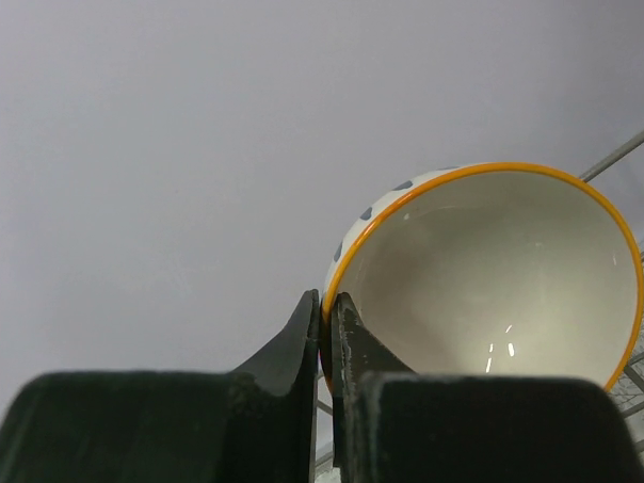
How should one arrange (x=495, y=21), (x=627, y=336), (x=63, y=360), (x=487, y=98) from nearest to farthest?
1. (x=627, y=336)
2. (x=495, y=21)
3. (x=487, y=98)
4. (x=63, y=360)

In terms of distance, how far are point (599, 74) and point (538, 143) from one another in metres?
0.055

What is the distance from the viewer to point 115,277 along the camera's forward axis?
34.1 cm

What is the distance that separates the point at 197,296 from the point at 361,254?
0.243 m

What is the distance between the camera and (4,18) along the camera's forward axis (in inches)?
9.74

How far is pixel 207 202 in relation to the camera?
31.0 centimetres

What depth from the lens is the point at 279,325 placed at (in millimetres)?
375

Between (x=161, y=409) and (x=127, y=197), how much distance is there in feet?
1.001

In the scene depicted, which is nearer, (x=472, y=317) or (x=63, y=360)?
(x=472, y=317)

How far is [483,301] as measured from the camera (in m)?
0.162

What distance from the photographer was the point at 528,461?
0.097 ft

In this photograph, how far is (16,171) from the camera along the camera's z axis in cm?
29.2

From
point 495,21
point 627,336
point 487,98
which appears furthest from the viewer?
point 487,98

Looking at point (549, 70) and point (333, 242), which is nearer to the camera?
point (549, 70)

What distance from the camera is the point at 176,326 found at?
0.370 metres

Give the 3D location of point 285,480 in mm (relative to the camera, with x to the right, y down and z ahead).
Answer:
(-5, 33, 56)

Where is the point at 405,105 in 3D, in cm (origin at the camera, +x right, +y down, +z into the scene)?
(5.6, -9.1, 28.0)

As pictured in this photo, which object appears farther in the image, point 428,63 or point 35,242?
point 35,242

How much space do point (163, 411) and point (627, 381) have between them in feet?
1.105

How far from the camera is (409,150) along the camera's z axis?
0.296 meters

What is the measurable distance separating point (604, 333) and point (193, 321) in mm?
312

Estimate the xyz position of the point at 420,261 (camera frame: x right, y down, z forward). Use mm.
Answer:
(38, 8, 158)

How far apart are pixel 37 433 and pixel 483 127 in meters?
0.306
